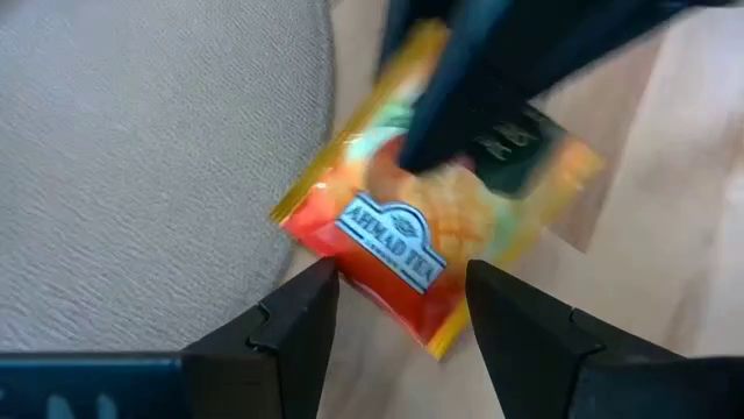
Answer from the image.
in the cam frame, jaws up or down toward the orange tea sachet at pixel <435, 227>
up
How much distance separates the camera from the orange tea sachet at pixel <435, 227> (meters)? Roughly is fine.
about 0.10 m
